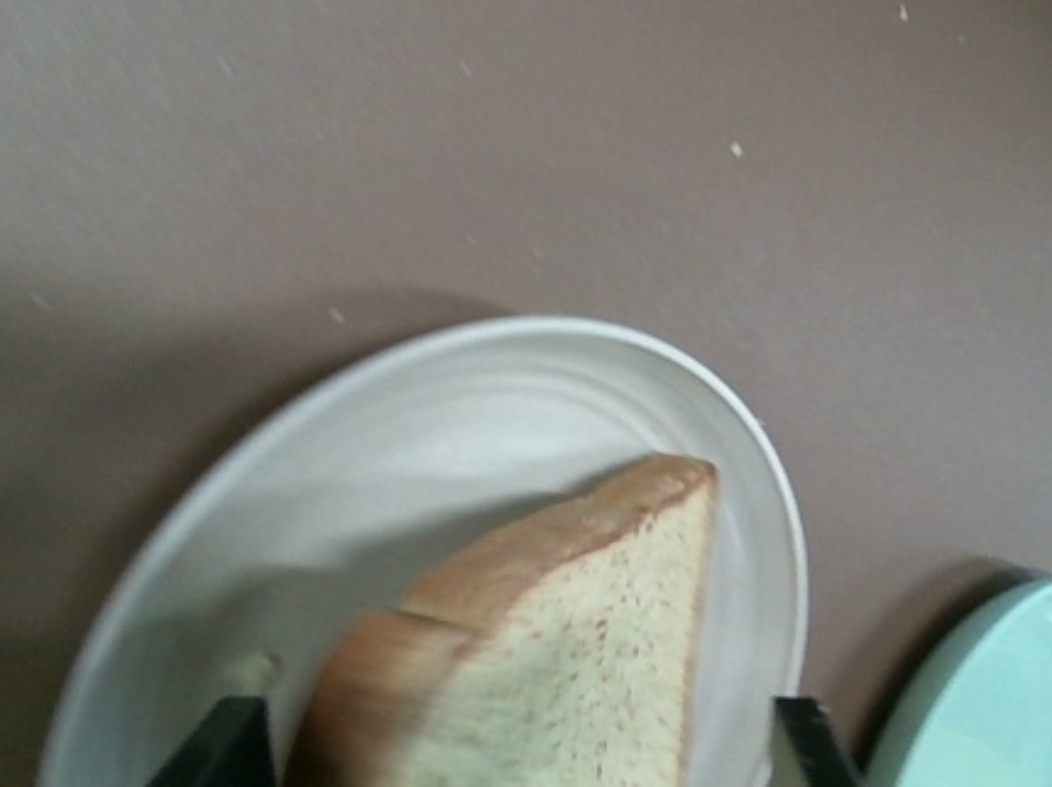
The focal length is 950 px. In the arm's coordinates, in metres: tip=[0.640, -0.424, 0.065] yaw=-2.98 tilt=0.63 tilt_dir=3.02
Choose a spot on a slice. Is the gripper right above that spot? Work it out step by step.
Slice: pixel (524, 751)
Going straight down, the gripper lands at: (487, 693)
Gap right in the picture ≈ 0.009 m
Gap up in the picture ≈ -0.018 m
Picture right, in the arm's axes = (cos(yaw), sin(yaw)) = (cos(-2.98), sin(-2.98)) = (-0.987, -0.161)
Picture up, in the arm's axes = (-sin(yaw), cos(yaw)) = (0.161, -0.987)
Move = gap right × picture right + gap up × picture up = 0.009 × (-0.987, -0.161) + (-0.018) × (0.161, -0.987) = (-0.012, 0.016) m
Goal = tip + move = (0.640, -0.424) + (-0.012, 0.016) = (0.628, -0.408) m
Length of the move = √((-0.012)² + 0.016²) = 0.02000 m
Lined up (within 0.02 m)? 0.02000 ≥ 0.02, so no
